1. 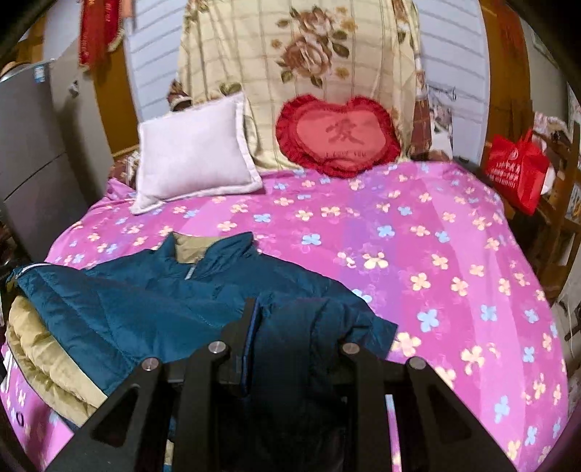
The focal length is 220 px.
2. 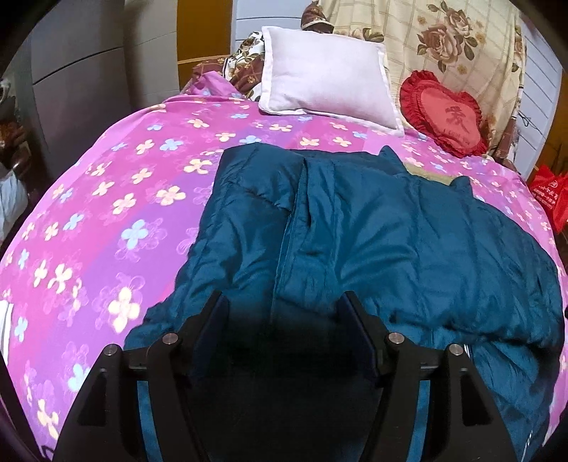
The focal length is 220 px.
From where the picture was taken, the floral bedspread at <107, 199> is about 235 mm away.
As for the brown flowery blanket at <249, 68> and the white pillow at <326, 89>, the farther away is the brown flowery blanket.
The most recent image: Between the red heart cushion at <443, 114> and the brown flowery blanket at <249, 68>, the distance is 717 mm.
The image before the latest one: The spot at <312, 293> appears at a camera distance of 284 mm.
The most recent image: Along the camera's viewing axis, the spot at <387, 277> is 122 mm out.
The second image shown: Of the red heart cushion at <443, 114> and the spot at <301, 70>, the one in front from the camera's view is the spot at <301, 70>.
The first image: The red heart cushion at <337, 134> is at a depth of 669 mm.
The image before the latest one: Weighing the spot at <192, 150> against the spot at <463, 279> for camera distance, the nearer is the spot at <463, 279>.
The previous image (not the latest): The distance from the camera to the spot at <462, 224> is 385 mm.
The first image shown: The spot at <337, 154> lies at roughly 674 mm from the camera.
